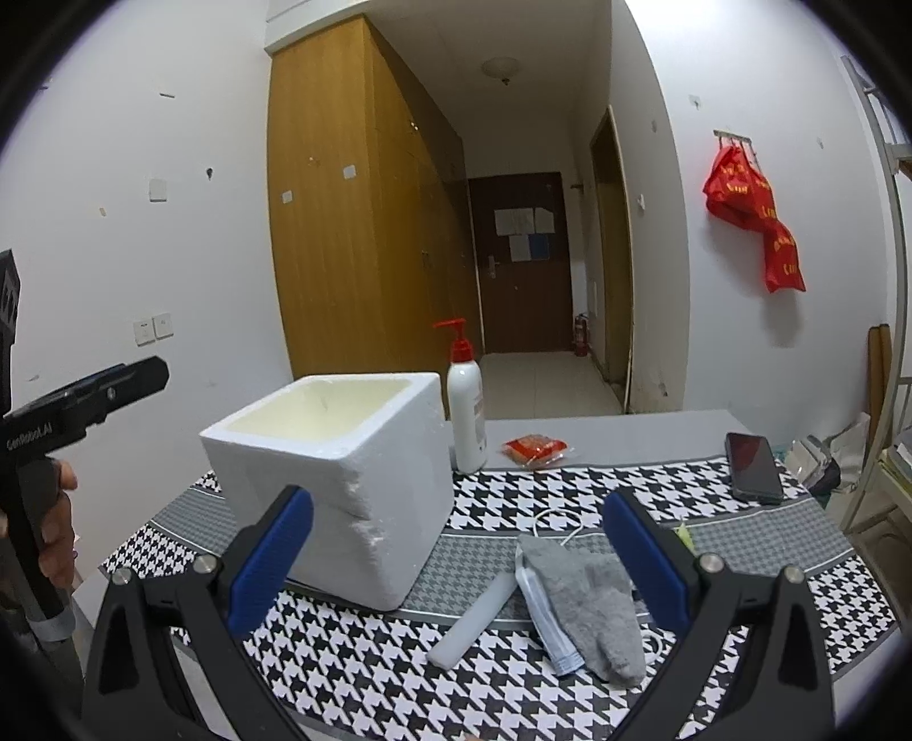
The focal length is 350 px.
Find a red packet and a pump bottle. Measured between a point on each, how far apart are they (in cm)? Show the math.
Red packet: pixel (536, 448), depth ≈ 45.5 cm
Pump bottle: pixel (466, 411), depth ≈ 43.0 cm
Gap across the image ≈ 10.8 cm
Depth gap = 45.5 - 43.0 = 2.5 cm
Total distance = √(gap across the image² + depth gap²) = √(10.8² + 2.5²) = 11.1 cm
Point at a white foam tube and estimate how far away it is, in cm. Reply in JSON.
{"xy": [476, 622], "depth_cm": 23.1}
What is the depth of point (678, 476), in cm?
37.4
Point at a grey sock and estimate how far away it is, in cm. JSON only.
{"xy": [593, 599], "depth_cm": 21.5}
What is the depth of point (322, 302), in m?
1.53
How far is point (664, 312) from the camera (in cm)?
138.8
